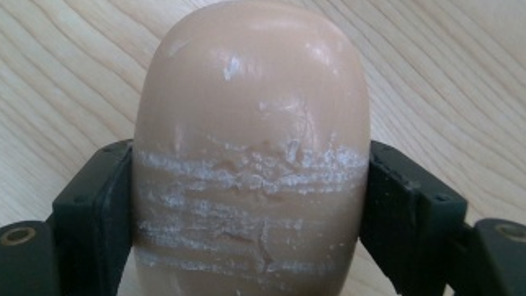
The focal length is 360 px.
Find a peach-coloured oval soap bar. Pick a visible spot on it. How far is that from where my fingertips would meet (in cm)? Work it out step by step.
Where the fingertips would meet: at (251, 174), depth ~ 11.2 cm
Peach-coloured oval soap bar: at (250, 146), depth ~ 7.4 cm
Forward = object depth - fingertip depth = 7.4 - 11.2 = -3.8 cm
Right of the fingertips ~ -0.3 cm
Down from the fingertips ~ -0.8 cm
Distance = sqrt(forward**2 + right**2 + down**2) = sqrt((-3.8)**2 + (-0.3)**2 + (-0.8)**2) = 3.9 cm
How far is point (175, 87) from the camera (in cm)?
7.6
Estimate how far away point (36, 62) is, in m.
0.139
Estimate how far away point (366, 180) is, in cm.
8.6
